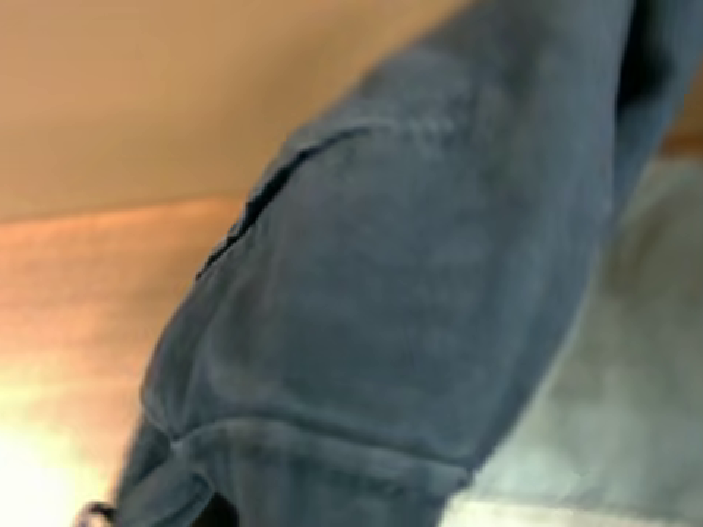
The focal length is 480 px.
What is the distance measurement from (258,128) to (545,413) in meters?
0.287

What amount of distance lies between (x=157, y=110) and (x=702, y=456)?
0.411 meters

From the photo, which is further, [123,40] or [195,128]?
[195,128]

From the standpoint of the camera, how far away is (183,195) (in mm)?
440

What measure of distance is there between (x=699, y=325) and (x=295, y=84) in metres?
0.306

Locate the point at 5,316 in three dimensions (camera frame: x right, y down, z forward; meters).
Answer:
(-0.304, 0.047, 0.386)

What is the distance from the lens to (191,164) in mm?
404

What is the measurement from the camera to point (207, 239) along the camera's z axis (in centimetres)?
42.4

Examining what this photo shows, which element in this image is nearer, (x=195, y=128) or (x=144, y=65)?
(x=144, y=65)

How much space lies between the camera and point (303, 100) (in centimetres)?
35.9

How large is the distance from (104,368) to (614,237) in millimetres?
391

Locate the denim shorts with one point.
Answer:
(428, 293)

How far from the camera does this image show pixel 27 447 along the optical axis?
1.106 feet

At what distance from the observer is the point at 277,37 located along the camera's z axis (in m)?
0.307

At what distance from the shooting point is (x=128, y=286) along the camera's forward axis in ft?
1.313

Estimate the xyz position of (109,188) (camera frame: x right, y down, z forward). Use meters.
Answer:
(-0.222, -0.069, 0.414)

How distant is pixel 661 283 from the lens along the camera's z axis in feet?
1.059

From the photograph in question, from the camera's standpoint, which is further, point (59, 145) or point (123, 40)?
point (59, 145)
